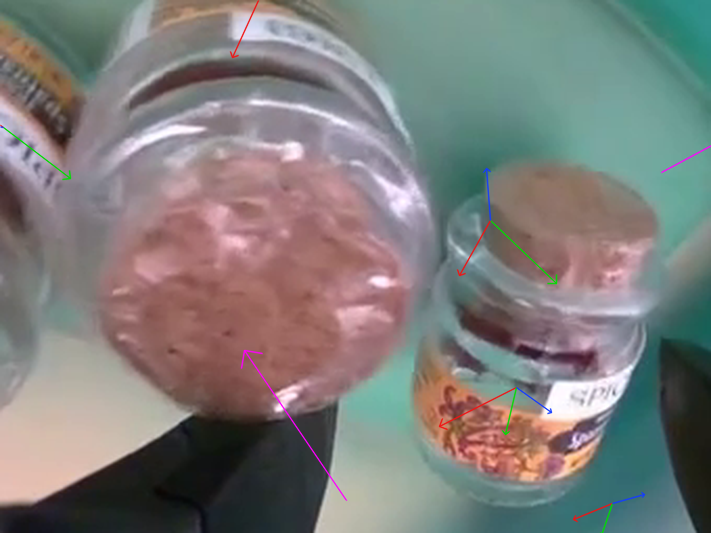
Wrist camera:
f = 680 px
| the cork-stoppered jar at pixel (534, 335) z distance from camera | 0.11m |
